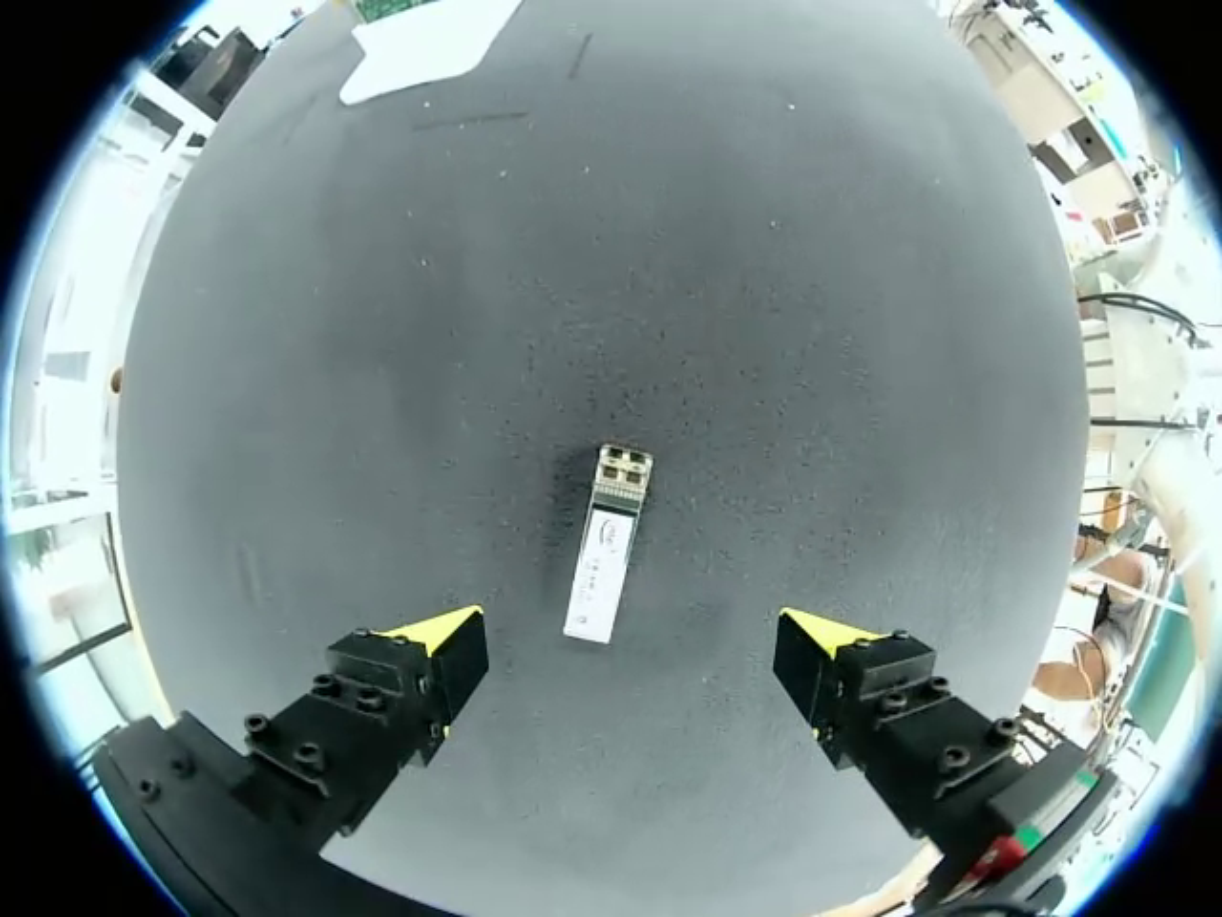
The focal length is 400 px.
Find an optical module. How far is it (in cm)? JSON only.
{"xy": [606, 543], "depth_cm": 10.6}
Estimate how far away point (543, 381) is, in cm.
11.0
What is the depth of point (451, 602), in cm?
11.1
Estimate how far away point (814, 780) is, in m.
0.119
